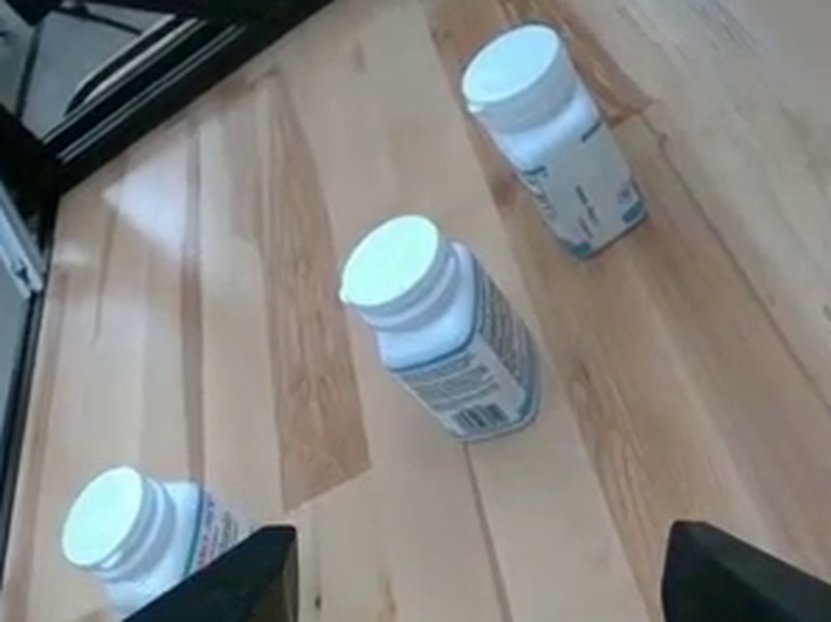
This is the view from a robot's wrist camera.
In 'from the camera, the small white-capped bottle at (151, 528) is on the ___ of the chunky white bottle at (531, 101)', which option is incorrect, left or right?
Answer: right
To separate the chunky white bottle at (531, 101) from the small white-capped bottle at (151, 528) by inserting the gripper between them, on which side of the small white-capped bottle at (151, 528) does it enter in the image, left or right?
Answer: right
